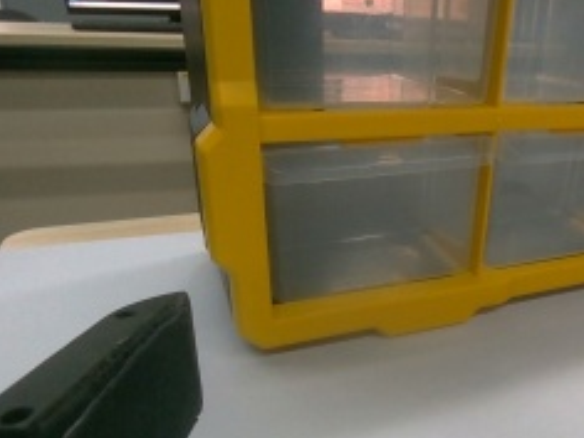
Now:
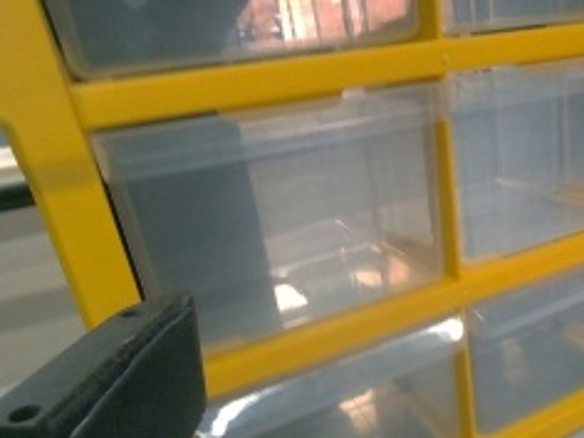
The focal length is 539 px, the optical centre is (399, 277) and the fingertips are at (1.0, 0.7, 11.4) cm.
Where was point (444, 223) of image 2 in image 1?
[493, 61]
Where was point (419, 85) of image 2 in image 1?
out of view
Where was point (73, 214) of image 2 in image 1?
out of view
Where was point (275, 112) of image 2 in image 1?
out of view
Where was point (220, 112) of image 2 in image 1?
out of view
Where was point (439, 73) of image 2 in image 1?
out of view
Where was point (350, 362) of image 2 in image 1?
[394, 146]
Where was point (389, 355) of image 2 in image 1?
[428, 151]
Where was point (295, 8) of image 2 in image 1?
out of view
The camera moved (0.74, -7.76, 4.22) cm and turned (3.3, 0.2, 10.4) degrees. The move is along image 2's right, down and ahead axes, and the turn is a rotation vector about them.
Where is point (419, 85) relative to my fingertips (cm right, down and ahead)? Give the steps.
Match in image 1: out of view, so can't triangulate
Depth by eye ≈ 19.3 cm
Right of the camera = (x - centre x) · depth / focal length = (419 - 399) · 19.3 / 539 = 0.7 cm
Down from the camera = (y - centre y) · depth / focal length = (85 - 277) · 19.3 / 539 = -6.9 cm
From the fingertips = (right, down, depth) - fingertips = (0.7, -6.9, 19.3) - (1.0, 0.7, 11.4) = (-0.3, -7.6, 7.9) cm
Between the fingers? no
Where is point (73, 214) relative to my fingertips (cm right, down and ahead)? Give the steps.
Match in image 1: out of view, so can't triangulate
Depth by eye ≈ 14.8 cm
Right of the camera = (x - centre x) · depth / focal length = (73 - 399) · 14.8 / 539 = -9.0 cm
Down from the camera = (y - centre y) · depth / focal length = (214 - 277) · 14.8 / 539 = -1.7 cm
From the fingertips = (right, down, depth) - fingertips = (-9.0, -1.7, 14.8) - (1.0, 0.7, 11.4) = (-10.0, -2.4, 3.4) cm
Between the fingers? no
